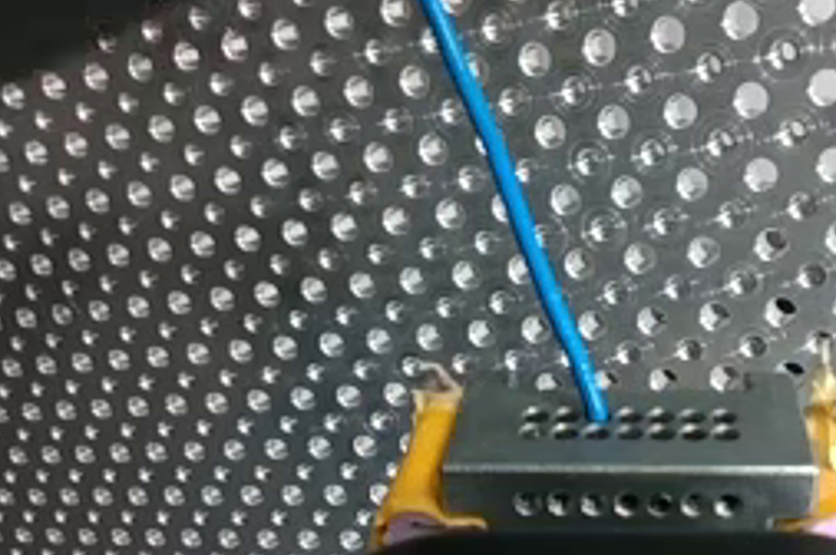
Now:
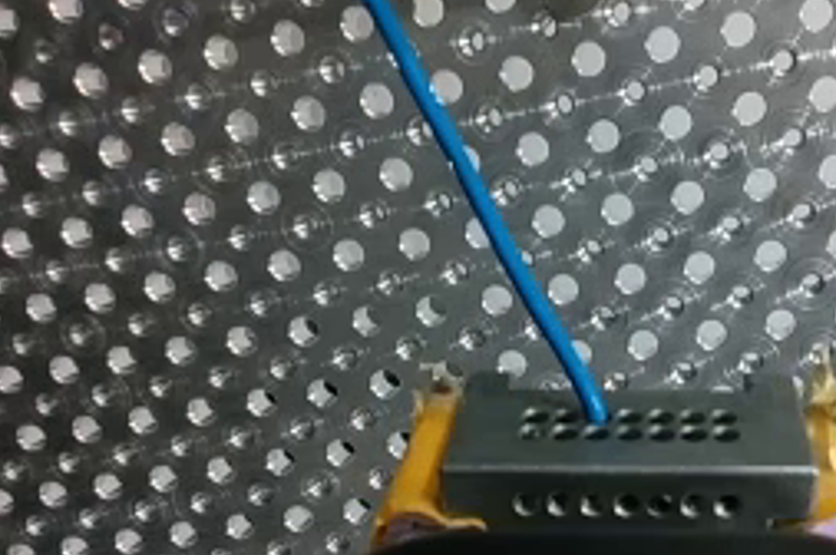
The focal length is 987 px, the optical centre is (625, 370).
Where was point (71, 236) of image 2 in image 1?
out of view
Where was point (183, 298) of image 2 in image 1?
out of view
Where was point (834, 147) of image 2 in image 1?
out of view
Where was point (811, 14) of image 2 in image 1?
out of view
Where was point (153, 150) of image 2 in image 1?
out of view
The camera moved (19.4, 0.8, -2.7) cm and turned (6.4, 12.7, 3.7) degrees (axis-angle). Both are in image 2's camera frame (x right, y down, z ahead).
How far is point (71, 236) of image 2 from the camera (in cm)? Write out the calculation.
Same point in image 1: out of view, so can't triangulate
Estimated depth ≈ 29.6 cm
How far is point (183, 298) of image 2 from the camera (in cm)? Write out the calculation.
Same point in image 1: out of view, so can't triangulate
Estimated depth ≈ 29.7 cm
